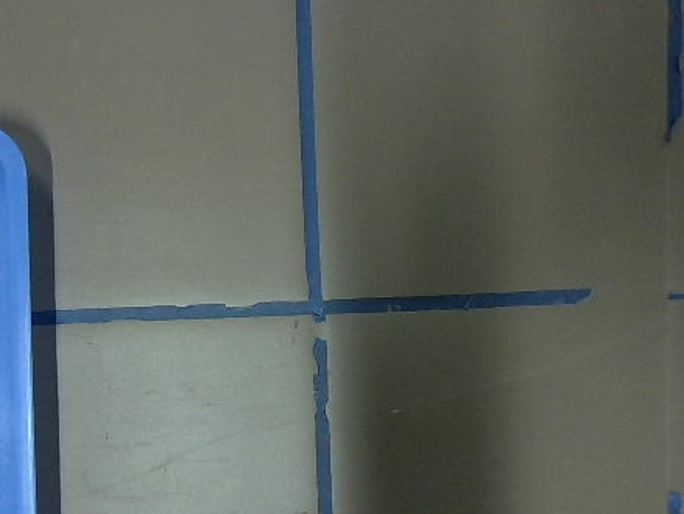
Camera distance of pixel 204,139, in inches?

~19.2 inches

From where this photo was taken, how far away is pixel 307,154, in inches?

~19.3 inches

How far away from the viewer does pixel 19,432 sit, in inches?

~18.7 inches

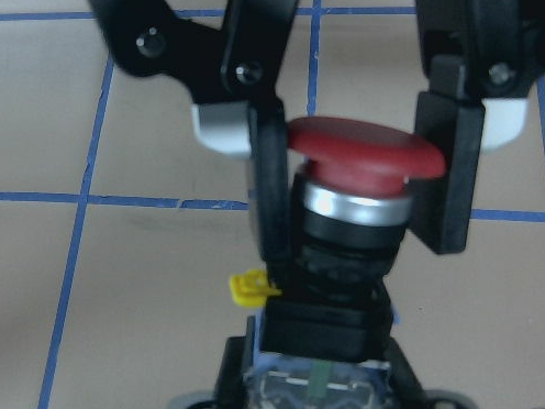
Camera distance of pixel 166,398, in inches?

~18.8 inches

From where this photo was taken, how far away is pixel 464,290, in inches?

~18.8 inches

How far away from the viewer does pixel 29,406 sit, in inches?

~19.2 inches

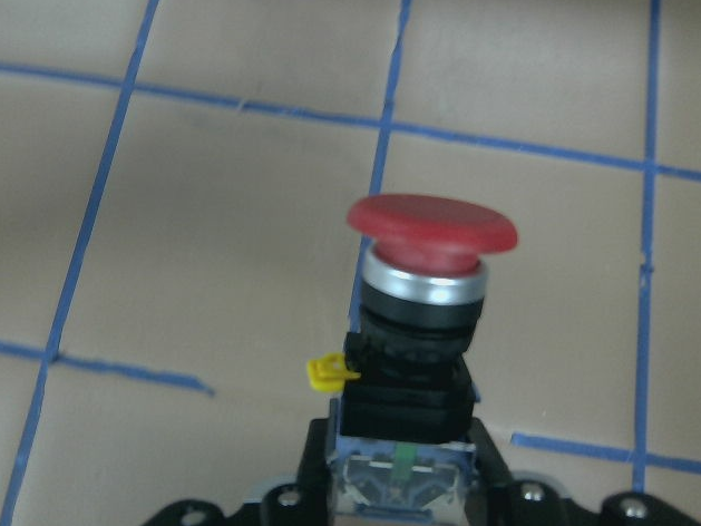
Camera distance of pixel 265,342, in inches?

~17.0 inches

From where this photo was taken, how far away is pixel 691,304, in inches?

~17.2 inches

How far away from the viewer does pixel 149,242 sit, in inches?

~17.8 inches

